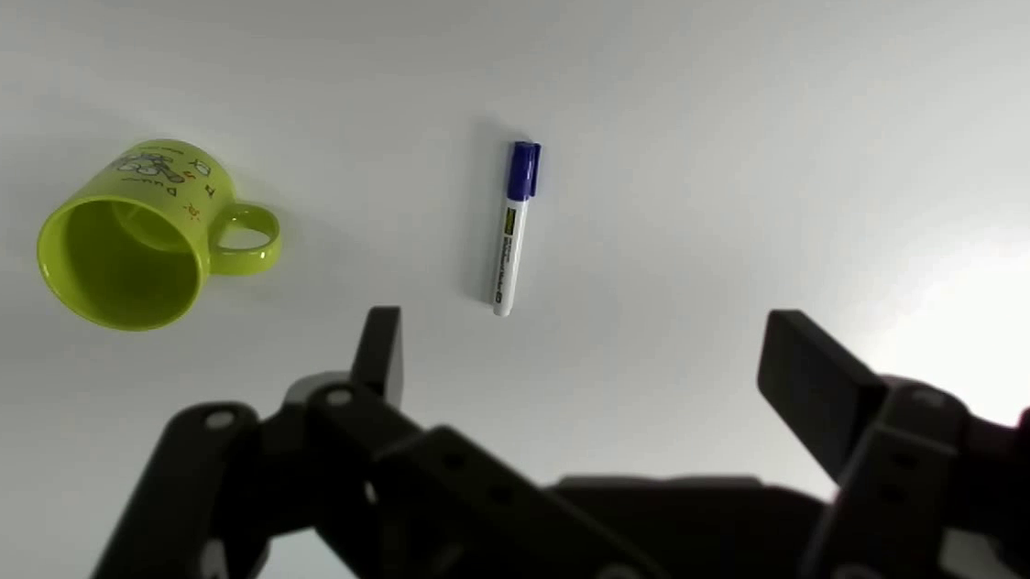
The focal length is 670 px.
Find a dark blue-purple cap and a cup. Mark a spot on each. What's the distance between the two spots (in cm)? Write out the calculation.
Dark blue-purple cap: at (527, 151), depth ≈ 43.9 cm
Cup: at (132, 252), depth ≈ 43.8 cm
Difference across the image ≈ 26.6 cm
Depth difference = 43.9 − 43.8 = 0.1 cm
Total distance = √(difference across the image² + depth difference²) = √(26.6² + 0.1²) = 26.6 cm
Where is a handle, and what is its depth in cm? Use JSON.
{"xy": [234, 261], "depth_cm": 38.5}
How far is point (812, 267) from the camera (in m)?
0.510
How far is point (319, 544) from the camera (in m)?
0.615
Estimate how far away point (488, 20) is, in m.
0.409
